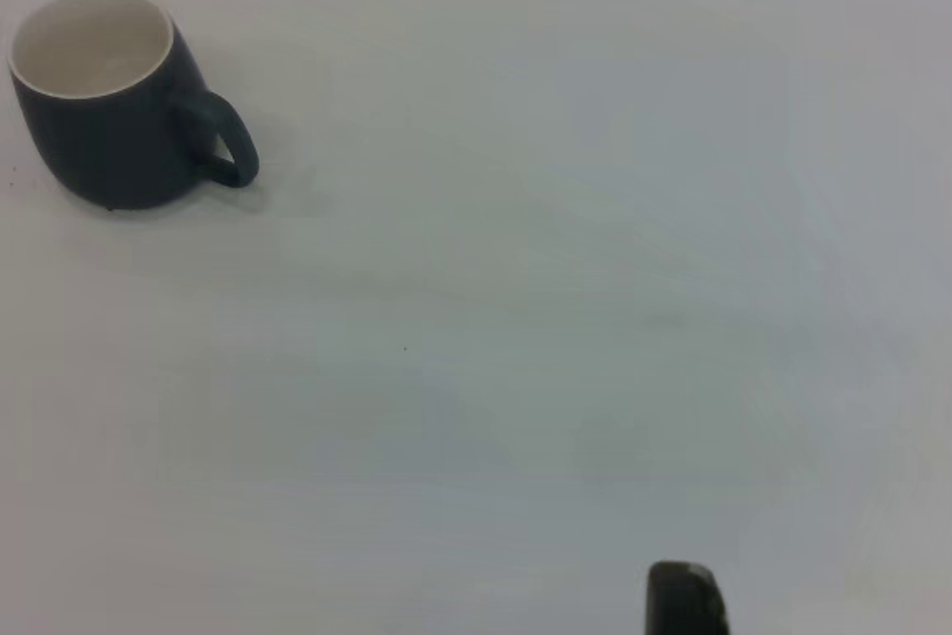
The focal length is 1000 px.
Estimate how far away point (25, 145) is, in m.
0.584
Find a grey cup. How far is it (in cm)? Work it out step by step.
Location: (108, 111)
Opposite edges: (44, 162), (195, 61)
Apparent size = sqrt((195 - 44)**2 + (162 - 61)**2) = 182 px
Actual size ~ 9.7 cm
Depth = focal length * actual size / apparent size = 1000 * 9.7 / 182 = 53.3 cm
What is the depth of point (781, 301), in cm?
55.3
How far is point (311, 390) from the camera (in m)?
0.516
